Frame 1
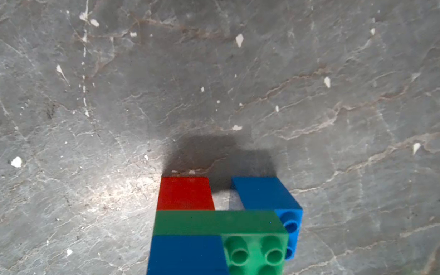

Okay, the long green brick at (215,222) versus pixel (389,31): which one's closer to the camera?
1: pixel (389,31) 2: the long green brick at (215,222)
2
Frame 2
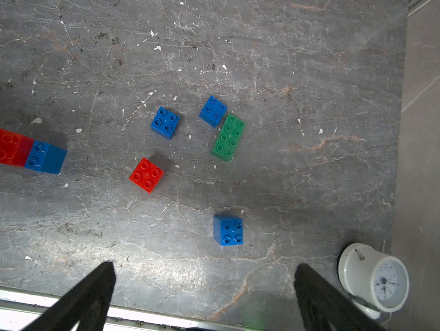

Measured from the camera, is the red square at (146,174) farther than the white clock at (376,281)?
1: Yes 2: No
2
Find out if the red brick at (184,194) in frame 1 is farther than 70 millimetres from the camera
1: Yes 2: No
1
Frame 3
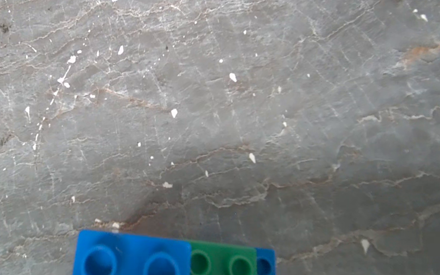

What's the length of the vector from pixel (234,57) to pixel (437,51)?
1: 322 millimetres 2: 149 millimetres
2
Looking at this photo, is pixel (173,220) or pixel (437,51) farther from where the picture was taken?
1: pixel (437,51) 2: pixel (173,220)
1
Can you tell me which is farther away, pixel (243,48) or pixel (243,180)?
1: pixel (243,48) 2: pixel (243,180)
1
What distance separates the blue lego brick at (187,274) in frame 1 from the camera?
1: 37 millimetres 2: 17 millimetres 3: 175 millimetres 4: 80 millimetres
4
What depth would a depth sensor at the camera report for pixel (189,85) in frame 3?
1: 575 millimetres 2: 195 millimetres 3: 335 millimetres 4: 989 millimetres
2
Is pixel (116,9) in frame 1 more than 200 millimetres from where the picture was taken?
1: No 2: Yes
1
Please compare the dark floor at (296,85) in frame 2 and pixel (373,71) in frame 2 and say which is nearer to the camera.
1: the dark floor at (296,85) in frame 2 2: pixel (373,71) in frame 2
1
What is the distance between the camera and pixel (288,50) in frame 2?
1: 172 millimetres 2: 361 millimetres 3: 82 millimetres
2
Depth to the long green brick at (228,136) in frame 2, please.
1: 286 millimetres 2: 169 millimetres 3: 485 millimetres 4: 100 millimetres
1
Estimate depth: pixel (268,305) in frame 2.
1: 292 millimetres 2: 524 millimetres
1
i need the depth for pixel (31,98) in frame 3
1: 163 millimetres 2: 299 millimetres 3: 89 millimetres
1
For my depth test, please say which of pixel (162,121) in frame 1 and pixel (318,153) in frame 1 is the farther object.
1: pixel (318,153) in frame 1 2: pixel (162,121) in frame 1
1
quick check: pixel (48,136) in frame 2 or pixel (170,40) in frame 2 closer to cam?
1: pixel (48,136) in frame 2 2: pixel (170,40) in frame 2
1
